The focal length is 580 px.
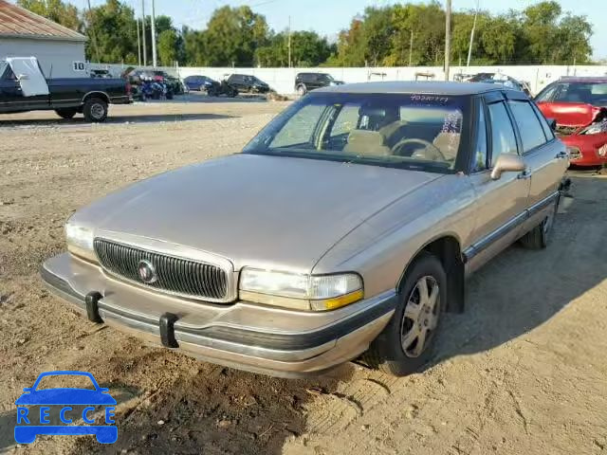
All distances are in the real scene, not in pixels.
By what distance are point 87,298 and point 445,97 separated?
2.73 m

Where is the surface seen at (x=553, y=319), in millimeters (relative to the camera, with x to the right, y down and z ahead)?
(1813, 671, 4203)

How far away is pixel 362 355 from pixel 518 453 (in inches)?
36.4

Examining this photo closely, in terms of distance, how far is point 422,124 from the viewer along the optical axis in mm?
4082

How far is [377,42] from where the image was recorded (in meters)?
77.1

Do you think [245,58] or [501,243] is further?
[245,58]

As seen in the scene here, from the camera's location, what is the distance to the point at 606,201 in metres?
7.80

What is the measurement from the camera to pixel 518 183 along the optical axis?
14.5ft

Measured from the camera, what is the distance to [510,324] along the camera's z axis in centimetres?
411

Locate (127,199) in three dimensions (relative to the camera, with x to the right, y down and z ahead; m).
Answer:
(-1.05, -0.17, 3.45)

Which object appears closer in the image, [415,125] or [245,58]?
[415,125]

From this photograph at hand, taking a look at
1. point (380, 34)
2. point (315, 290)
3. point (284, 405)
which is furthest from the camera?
point (380, 34)

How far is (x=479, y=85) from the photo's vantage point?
4527mm

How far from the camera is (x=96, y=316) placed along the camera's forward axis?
3.03 m

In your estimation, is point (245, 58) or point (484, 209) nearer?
point (484, 209)

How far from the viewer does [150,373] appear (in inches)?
133

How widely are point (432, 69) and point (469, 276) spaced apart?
46.4 m

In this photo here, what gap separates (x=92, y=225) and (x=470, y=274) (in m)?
2.47

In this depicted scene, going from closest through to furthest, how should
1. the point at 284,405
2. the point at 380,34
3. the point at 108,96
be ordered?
the point at 284,405
the point at 108,96
the point at 380,34

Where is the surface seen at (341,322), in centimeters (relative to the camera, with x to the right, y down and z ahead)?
(18, 44, 264)

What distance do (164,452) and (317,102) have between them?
2912 mm

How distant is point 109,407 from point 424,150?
99.1 inches

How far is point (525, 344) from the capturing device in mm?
3826
